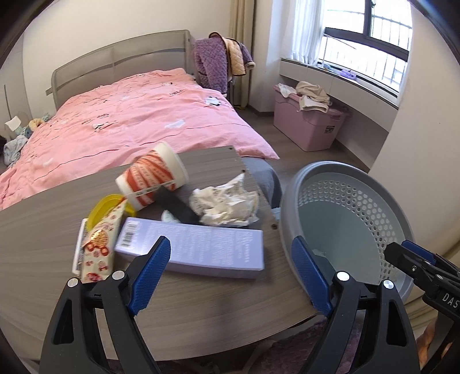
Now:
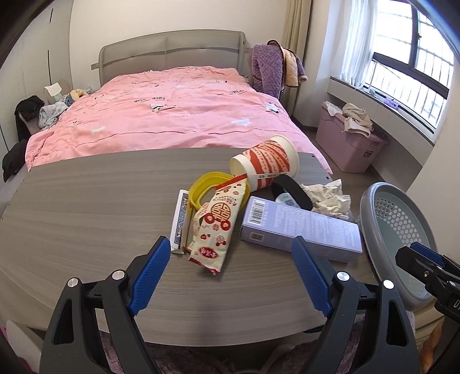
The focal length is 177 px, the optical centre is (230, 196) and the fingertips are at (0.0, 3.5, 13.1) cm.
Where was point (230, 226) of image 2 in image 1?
[109, 251]
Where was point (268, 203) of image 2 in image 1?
[142, 222]
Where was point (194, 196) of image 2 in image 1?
[93, 223]
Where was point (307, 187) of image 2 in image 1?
[198, 192]
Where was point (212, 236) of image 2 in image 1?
[94, 262]
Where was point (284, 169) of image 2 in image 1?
[165, 179]
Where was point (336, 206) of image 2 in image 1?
[226, 212]
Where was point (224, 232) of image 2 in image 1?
[104, 257]
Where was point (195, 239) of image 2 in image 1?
[82, 266]
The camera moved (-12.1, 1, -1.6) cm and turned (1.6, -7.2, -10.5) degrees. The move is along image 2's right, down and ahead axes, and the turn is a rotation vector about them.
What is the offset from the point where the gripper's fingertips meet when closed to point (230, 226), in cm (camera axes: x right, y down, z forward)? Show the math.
Same point in image 1: (109, 251)
Lens distortion: too large to triangulate
Depth by eye ≈ 18.4 cm
Right of the camera = (x − centre x) × depth / focal length = (230 − 230) × 18.4 / 177 = 0.0 cm
Down from the camera = (y − centre y) × depth / focal length = (226 − 196) × 18.4 / 177 = 3.1 cm
From the fingertips = (right, down, depth) − fingertips = (0.0, 3.1, 18.4) − (0.0, 3.5, 13.1) = (0.0, -0.4, 5.3) cm
Is that point where the fingertips would close? no
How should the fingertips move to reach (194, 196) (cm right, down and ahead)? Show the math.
Same point in image 1: (93, 223)
Lens distortion: too large to triangulate
Depth by eye ≈ 22.9 cm
Right of the camera = (x − centre x) × depth / focal length = (194 − 230) × 22.9 / 177 = -4.7 cm
Down from the camera = (y − centre y) × depth / focal length = (196 − 196) × 22.9 / 177 = 0.0 cm
From the fingertips = (right, down, depth) − fingertips = (-4.7, 0.0, 22.9) − (0.0, 3.5, 13.1) = (-4.7, -3.5, 9.8) cm
Is that point where the fingertips would close? no
